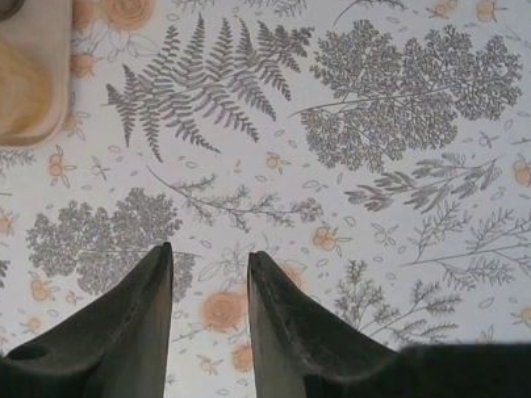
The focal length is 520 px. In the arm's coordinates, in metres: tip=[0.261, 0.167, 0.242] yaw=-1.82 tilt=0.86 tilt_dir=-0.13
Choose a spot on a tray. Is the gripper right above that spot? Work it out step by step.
Tray: pixel (62, 26)
Going straight down, the gripper lands at: (255, 215)
Gap right in the picture ≈ -0.144 m
Gap up in the picture ≈ 0.139 m
Picture right, in the arm's axes = (cos(yaw), sin(yaw)) = (cos(-1.82), sin(-1.82)) = (-0.247, -0.969)
Picture up, in the arm's axes = (-sin(yaw), cos(yaw)) = (0.969, -0.247)
Move = gap right · picture right + gap up · picture up = -0.144 · (-0.247, -0.969) + 0.139 · (0.969, -0.247) = (0.170, 0.105) m
Goal = tip + move = (0.261, 0.167) + (0.170, 0.105) = (0.431, 0.272) m
Length of the move = √(0.170² + 0.105²) = 0.200 m
Lined up (within 0.02 m)? 0.200 ≥ 0.02, so no
